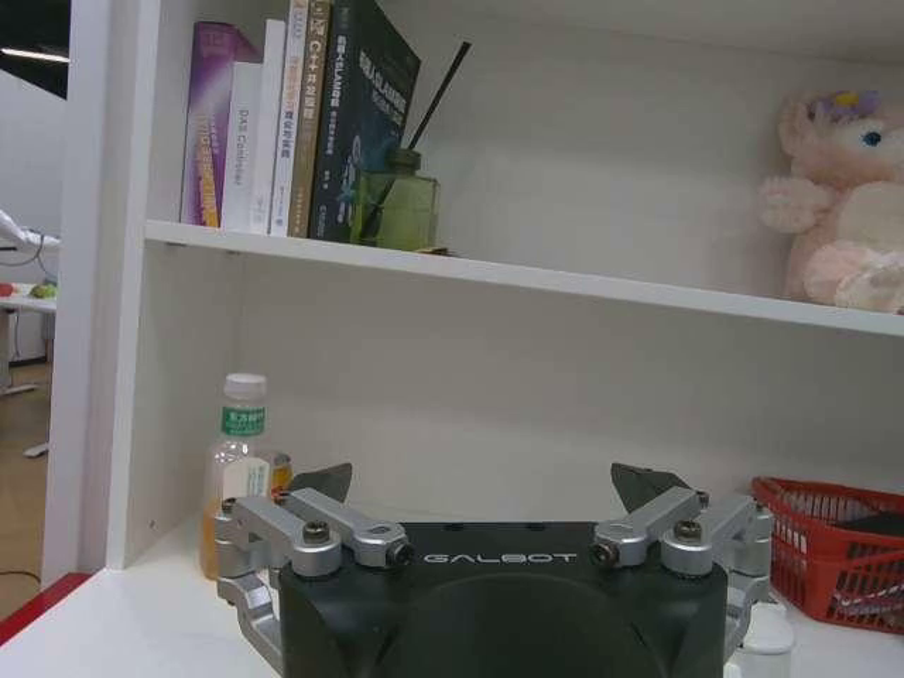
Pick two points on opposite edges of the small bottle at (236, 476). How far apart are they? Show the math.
True size ≈ 6.0 cm
Edges: (206, 474), (268, 479)
Size in pixels = √((268 − 206)² + (479 − 474)²) = 62 px
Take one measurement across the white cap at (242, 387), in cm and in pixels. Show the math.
True size ≈ 4.1 cm
Edges: (223, 387), (266, 387)
Size in pixels = 266 − 223 = 43 px
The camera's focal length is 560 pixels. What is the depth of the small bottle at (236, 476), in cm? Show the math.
Depth = focal length × true size ÷ size in pixels = 560 × 6.0 ÷ 62 = 54.2 cm
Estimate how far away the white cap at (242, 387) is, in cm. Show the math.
Depth = focal length × true size ÷ size in pixels = 560 × 4.1 ÷ 43 = 53.4 cm
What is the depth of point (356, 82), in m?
0.569
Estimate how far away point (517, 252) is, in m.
0.747
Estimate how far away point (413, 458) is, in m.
0.779
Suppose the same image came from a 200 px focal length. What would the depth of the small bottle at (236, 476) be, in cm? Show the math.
Depth = focal length × true size ÷ size in pixels = 200 × 6.0 ÷ 62 = 19.4 cm
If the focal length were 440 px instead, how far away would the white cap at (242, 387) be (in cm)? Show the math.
Depth = focal length × true size ÷ size in pixels = 440 × 4.1 ÷ 43 = 42.0 cm
